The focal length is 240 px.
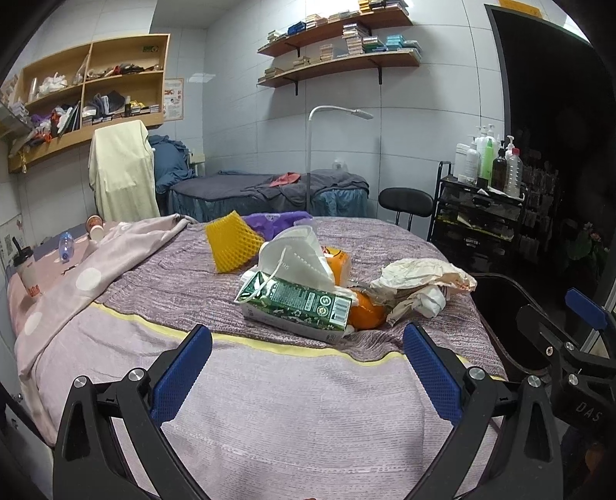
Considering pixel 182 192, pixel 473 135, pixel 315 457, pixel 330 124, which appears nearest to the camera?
pixel 315 457

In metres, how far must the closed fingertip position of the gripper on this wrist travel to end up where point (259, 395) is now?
0.099

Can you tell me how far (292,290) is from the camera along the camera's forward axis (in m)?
0.260

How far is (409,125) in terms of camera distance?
1098 millimetres

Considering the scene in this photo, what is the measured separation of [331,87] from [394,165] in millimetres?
710

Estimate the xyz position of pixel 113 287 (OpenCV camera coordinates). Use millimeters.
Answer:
(-405, 61, 363)

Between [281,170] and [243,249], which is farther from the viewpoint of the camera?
[281,170]

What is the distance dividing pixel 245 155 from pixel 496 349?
235.2 centimetres

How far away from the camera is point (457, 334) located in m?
0.221

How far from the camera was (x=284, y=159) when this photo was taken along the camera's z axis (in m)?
1.790

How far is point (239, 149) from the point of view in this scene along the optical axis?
6.992ft

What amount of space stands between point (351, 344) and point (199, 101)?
3263mm

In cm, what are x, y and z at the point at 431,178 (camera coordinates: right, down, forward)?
(67.7, -44.2, 113.9)

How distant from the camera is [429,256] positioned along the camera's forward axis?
40.0 centimetres

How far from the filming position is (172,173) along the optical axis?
1.893 m

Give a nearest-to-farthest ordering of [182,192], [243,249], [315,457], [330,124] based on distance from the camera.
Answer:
[315,457] → [243,249] → [330,124] → [182,192]

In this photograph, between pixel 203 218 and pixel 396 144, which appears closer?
pixel 396 144

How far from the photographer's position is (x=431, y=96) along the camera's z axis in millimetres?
935

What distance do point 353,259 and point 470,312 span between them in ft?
0.730

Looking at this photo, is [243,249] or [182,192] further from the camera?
[182,192]

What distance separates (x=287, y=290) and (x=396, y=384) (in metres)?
0.150

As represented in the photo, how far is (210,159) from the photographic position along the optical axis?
2579mm

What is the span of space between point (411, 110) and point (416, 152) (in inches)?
9.96

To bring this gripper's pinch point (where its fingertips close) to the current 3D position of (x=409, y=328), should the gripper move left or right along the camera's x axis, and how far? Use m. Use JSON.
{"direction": "right", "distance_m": 0.049}

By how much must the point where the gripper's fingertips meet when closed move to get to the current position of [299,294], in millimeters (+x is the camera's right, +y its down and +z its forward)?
(-11, 5, 126)

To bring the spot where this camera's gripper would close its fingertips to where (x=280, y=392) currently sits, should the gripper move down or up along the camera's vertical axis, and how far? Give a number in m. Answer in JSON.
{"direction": "down", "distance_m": 0.078}

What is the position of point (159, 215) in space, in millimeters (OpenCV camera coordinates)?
(-985, -280, 1314)
